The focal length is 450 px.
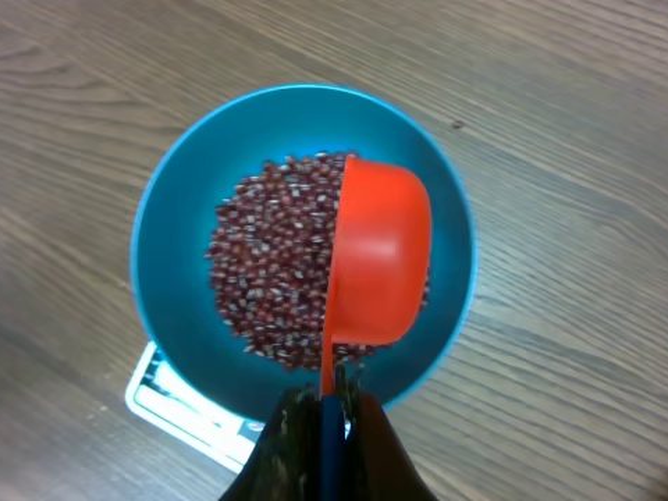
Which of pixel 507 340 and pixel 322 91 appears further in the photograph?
pixel 507 340

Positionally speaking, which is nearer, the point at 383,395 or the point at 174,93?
the point at 383,395

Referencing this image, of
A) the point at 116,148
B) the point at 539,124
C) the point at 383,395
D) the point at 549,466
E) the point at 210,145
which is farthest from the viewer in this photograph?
the point at 116,148

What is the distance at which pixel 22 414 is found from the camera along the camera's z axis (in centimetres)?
32.6

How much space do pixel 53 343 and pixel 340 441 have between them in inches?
12.84

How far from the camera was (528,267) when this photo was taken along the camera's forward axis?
0.999 feet

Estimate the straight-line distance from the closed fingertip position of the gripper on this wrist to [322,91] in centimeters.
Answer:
17.2

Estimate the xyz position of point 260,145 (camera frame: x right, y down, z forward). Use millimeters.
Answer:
(-42, -61, 264)

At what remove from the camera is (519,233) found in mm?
307

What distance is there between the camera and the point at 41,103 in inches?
13.74

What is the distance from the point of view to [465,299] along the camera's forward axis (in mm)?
206

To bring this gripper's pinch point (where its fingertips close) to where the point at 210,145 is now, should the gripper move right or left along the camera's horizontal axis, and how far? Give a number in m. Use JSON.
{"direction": "left", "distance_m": 0.068}

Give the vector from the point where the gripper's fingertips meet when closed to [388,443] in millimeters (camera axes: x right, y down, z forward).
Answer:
(7, -4, -24)

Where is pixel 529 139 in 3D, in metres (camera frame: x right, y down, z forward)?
(0.138, -0.078, 0.313)

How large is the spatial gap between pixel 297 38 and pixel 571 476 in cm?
36.0

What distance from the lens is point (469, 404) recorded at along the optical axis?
11.79 inches

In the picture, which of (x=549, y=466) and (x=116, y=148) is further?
(x=116, y=148)

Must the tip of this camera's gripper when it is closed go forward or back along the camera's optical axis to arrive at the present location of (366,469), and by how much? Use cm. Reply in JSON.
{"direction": "back", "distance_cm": 3.3}

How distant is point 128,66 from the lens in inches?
13.63

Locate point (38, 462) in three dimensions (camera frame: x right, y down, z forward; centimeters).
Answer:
(-20.8, 15.0, 32.1)

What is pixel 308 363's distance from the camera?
262mm

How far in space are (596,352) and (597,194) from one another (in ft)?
0.354

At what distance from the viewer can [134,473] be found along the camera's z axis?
314 millimetres

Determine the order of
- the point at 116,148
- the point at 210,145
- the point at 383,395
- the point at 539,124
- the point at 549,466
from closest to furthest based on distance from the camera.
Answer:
the point at 383,395 < the point at 210,145 < the point at 549,466 < the point at 539,124 < the point at 116,148

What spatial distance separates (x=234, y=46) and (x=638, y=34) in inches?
11.55

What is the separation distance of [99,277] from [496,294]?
282mm

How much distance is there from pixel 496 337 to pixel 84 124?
339mm
